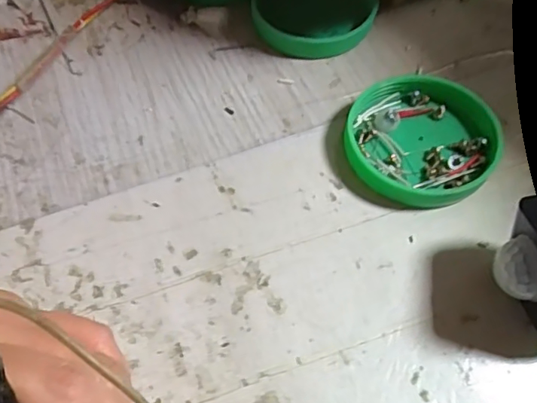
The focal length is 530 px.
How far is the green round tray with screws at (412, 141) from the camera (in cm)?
24.0
